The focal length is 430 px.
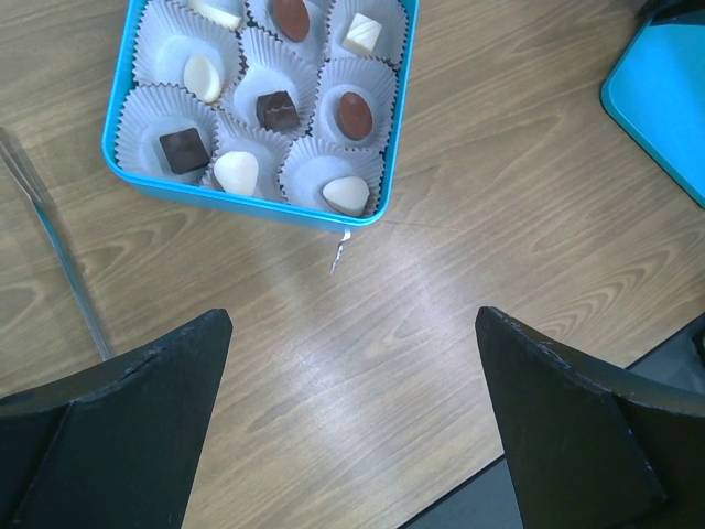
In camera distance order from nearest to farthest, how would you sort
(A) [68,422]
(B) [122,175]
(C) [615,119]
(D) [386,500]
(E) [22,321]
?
(A) [68,422] → (B) [122,175] → (E) [22,321] → (D) [386,500] → (C) [615,119]

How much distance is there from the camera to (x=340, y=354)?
0.34 m

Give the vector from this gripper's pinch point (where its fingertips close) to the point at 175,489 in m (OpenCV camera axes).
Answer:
(-0.044, 0.040, -0.041)

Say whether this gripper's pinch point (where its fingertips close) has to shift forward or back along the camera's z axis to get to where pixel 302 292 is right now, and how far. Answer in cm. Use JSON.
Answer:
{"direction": "forward", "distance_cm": 18.8}

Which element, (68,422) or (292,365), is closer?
(68,422)

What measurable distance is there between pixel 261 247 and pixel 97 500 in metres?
0.26

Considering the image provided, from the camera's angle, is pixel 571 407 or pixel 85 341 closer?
pixel 571 407

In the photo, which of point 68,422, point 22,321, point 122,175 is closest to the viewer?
point 68,422

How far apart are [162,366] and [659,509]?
0.10 metres

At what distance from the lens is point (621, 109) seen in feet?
1.33

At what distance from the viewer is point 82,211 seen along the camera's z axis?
11.96 inches

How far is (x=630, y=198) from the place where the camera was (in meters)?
0.41

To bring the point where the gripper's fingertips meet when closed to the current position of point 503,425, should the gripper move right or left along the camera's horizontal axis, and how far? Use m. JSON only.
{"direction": "right", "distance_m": 0.046}

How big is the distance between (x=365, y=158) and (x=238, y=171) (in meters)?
0.09

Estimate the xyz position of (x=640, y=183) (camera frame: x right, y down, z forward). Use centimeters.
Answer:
(28.1, -7.7, 41.9)

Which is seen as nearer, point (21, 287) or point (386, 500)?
point (21, 287)

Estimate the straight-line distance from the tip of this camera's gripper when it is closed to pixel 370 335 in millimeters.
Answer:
204

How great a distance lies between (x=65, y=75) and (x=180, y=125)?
0.09 m

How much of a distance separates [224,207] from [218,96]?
79 mm

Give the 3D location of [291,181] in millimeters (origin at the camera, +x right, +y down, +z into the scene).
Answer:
(-46, -60, 316)

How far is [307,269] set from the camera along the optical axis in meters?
0.34

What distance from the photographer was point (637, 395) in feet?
0.25

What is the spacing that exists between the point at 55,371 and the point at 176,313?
0.291ft

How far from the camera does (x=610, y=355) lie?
403 millimetres

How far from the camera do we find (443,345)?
14.31 inches

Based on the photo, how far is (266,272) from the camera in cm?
33.2

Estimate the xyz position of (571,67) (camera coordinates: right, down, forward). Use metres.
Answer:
(0.205, -0.184, 0.403)
